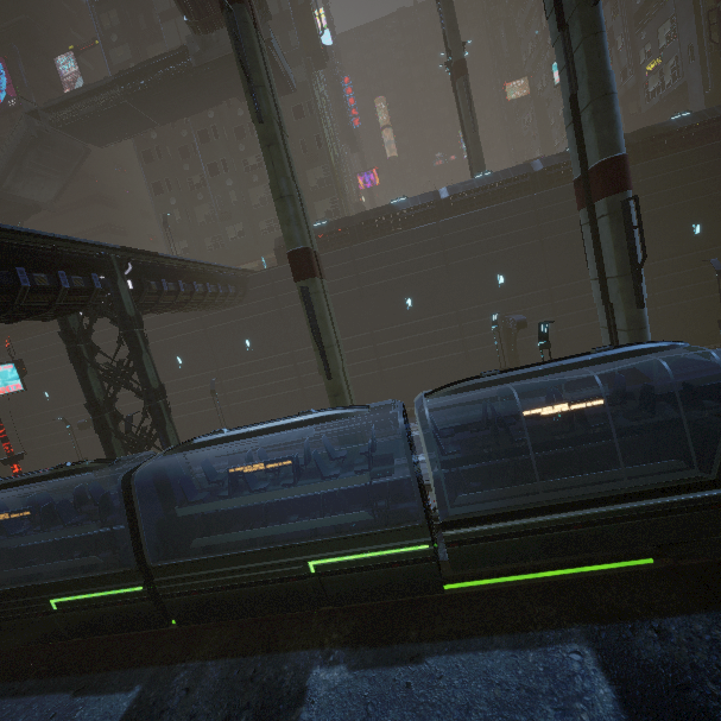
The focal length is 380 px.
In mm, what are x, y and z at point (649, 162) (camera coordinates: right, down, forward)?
(17303, -11902, 23195)

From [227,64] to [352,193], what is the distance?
31.1m

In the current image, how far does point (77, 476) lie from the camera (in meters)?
13.3

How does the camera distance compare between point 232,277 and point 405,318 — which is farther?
point 405,318

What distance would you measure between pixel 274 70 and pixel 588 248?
84.8 feet

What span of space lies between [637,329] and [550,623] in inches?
365

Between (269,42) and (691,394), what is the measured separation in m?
29.8

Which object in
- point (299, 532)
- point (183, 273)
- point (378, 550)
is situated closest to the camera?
point (378, 550)

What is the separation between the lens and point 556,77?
33.6 m

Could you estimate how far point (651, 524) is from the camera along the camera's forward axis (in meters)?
8.90

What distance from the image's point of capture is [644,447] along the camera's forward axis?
10.2 metres

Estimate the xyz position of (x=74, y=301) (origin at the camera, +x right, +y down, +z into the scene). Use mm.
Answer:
(-9983, -2063, 13100)

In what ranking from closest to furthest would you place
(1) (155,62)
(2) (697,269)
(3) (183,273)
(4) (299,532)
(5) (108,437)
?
(4) (299,532) < (5) (108,437) < (3) (183,273) < (2) (697,269) < (1) (155,62)

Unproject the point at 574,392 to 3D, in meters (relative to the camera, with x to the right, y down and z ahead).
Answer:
(12.28, 1.86, 22.07)

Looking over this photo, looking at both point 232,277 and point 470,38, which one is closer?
point 232,277

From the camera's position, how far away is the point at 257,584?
410 inches

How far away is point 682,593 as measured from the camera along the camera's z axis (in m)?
9.51

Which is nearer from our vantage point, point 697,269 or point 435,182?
point 697,269

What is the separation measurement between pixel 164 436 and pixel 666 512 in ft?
53.4

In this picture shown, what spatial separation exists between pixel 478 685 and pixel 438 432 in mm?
5741

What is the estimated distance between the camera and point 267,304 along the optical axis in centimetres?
2720

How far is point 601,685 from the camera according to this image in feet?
25.9

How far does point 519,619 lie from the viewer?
388 inches
